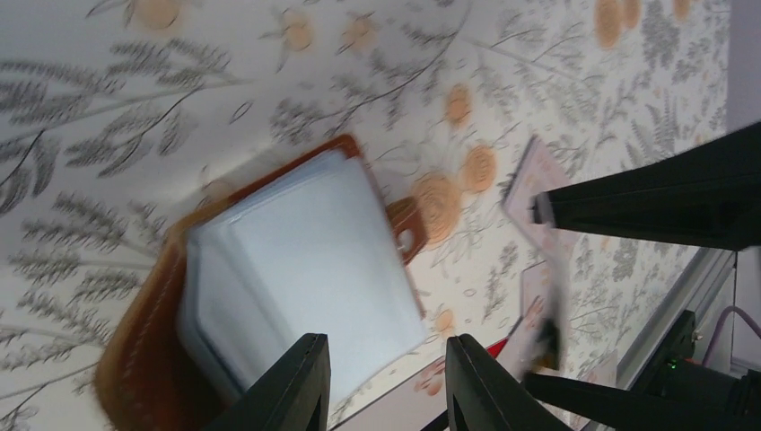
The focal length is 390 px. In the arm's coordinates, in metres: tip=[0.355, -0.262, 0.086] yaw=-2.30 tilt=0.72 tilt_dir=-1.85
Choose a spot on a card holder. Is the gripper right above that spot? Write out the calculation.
Card holder: at (157, 394)
Going straight down, the gripper lands at: (290, 292)
Error right in the image ≈ -0.044 m
Error up in the image ≈ -0.030 m
Image right, in the arm's axes = (cos(yaw), sin(yaw)) = (cos(-2.30), sin(-2.30)) = (-0.666, -0.746)
Image up, in the arm's axes = (-sin(yaw), cos(yaw)) = (0.746, -0.666)
Move = error right · image right + error up · image up = -0.044 · (-0.666, -0.746) + (-0.030) · (0.746, -0.666) = (0.007, 0.053) m
Goal = tip + move = (0.355, -0.262) + (0.007, 0.053) = (0.362, -0.209) m
Length of the move = √(0.007² + 0.053²) = 0.053 m
Lined up (within 0.02 m)? 0.053 ≥ 0.02, so no
